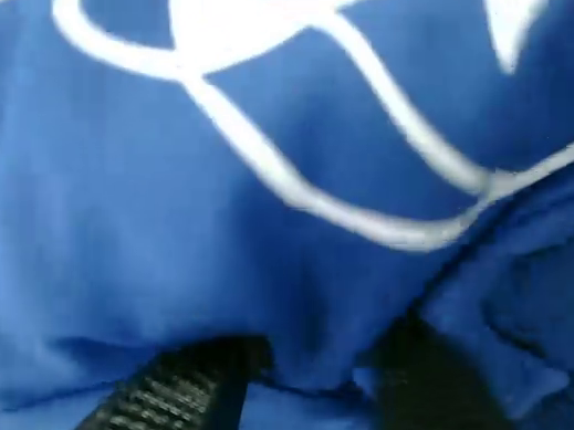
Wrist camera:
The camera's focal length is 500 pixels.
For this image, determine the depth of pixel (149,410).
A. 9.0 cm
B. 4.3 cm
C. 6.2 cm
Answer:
A. 9.0 cm
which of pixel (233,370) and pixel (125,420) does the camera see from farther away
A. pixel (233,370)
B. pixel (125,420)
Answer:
A. pixel (233,370)
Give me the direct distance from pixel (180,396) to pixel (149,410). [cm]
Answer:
0.6 cm
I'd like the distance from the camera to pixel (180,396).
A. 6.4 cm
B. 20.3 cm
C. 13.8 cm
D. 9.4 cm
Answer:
D. 9.4 cm
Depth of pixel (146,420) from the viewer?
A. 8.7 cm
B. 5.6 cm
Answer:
A. 8.7 cm
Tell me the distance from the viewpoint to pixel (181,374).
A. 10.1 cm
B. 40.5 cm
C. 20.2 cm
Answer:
A. 10.1 cm
